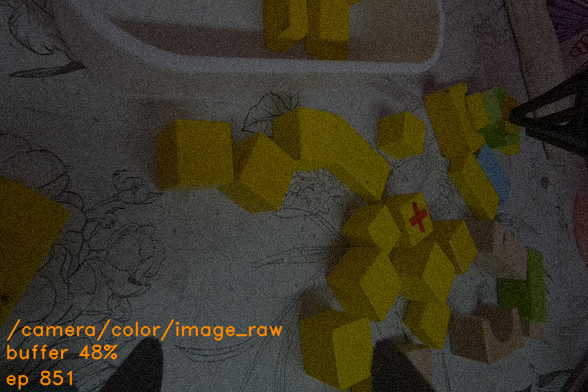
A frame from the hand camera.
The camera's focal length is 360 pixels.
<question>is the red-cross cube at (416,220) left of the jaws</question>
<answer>no</answer>
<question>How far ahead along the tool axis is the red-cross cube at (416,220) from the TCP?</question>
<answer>14.5 centimetres</answer>
